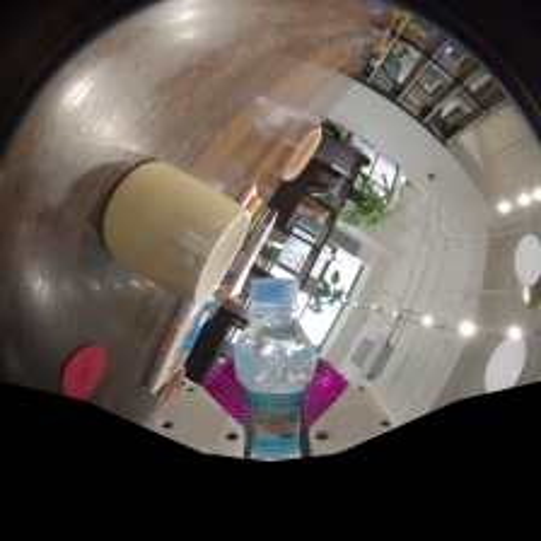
[request] Of point x=218, y=148 and point x=146, y=179, which is a longer way from the camera?
[reply] Point x=218, y=148.
[request] Of point x=404, y=346 and point x=213, y=192, which is a longer way from the camera?
[reply] Point x=404, y=346.
[request] Of point x=283, y=92 and point x=143, y=199, which is a longer way from the camera?
[reply] Point x=283, y=92.
[request] Checking: how far is point x=213, y=223 from my camera right now, in inches?
[reply] About 4.5 in.
[request] How far is point x=404, y=346 located from point x=146, y=179, in inches?
[reply] About 193.2 in.
